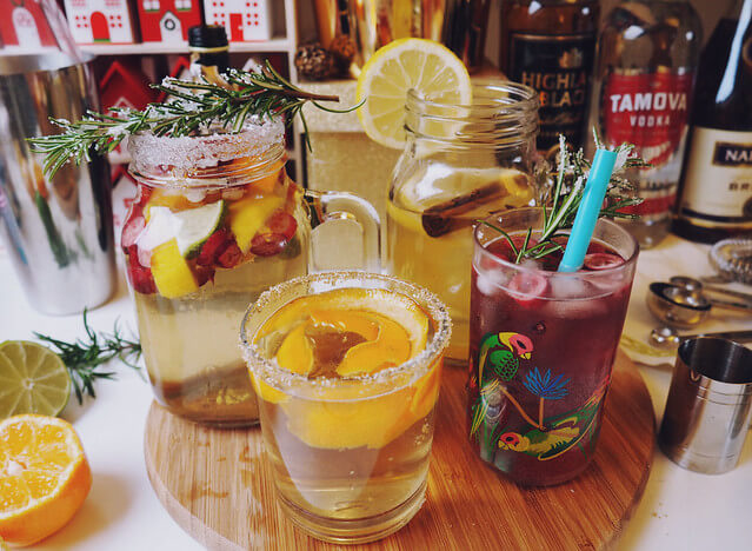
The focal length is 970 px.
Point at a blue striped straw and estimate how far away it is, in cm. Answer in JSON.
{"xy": [589, 211], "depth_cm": 37.9}
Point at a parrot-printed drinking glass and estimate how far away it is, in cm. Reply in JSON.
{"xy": [543, 347], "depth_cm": 39.6}
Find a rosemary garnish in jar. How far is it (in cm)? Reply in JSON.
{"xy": [182, 113], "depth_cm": 41.0}
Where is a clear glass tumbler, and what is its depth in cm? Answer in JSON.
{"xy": [347, 416], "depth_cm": 37.1}
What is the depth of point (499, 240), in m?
0.426
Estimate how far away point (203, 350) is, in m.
0.448
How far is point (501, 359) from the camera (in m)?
0.408
